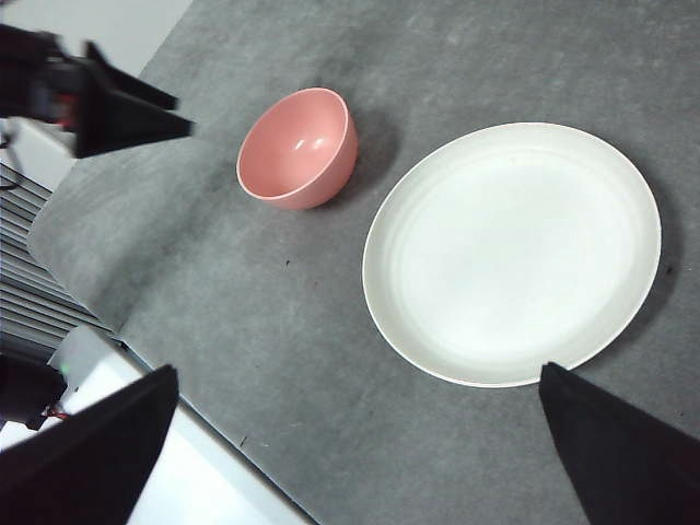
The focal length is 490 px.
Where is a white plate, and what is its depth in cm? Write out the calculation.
Position in the image: (514, 246)
Edges: (368, 308), (653, 201)
Size in the image = √((653 - 368)² + (308 - 201)²) = 304 px
True size ≈ 20.1 cm
Distance = focal length × true size / size in the image = 490 × 20.1 / 304 = 32.4 cm
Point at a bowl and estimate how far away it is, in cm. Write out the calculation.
Position in the image: (298, 153)
Edges: (273, 205), (331, 89)
Size in the image = √((331 - 273)² + (205 - 89)²) = 130 px
True size ≈ 12.1 cm
Distance = focal length × true size / size in the image = 490 × 12.1 / 130 = 45.6 cm
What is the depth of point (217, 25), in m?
0.72
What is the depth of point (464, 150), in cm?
39.7
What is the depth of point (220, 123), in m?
0.61
